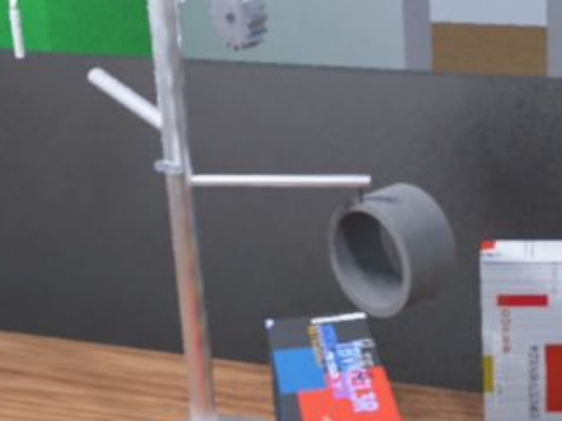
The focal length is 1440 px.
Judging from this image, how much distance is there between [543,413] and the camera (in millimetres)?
1153

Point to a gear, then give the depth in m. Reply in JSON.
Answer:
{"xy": [238, 14], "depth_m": 1.109}

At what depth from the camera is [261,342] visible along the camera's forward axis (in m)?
1.558

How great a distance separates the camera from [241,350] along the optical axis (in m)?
1.572

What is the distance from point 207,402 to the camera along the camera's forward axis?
1146 millimetres

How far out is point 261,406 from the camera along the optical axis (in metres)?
1.282

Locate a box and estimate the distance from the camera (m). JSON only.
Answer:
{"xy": [540, 342], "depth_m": 1.132}

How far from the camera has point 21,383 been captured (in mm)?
1362

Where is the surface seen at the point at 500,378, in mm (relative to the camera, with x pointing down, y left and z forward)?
(136, -177, 1149)

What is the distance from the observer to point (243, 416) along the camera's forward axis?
1.237 meters

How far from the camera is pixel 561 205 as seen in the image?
53.37 inches
